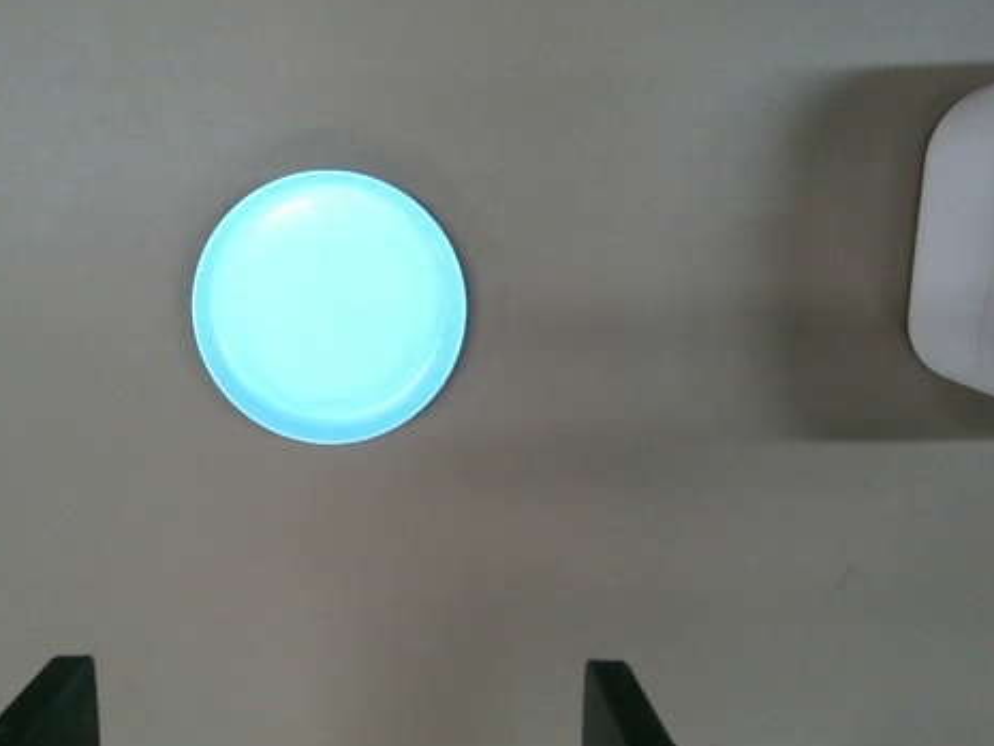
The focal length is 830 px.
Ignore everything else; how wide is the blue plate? 7.3 inches
